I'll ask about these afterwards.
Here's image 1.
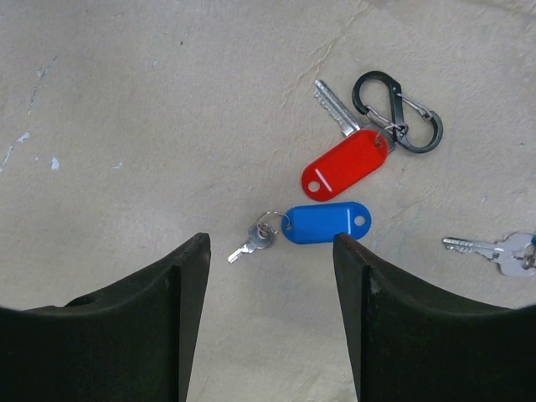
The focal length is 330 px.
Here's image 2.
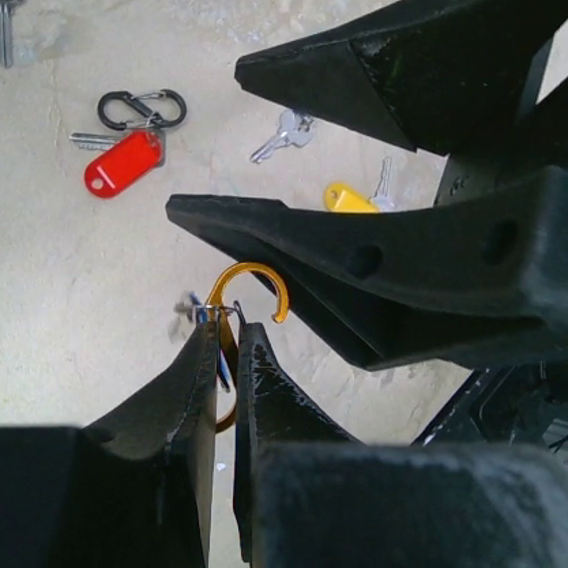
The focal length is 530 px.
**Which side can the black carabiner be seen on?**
left

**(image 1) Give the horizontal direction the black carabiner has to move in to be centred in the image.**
left

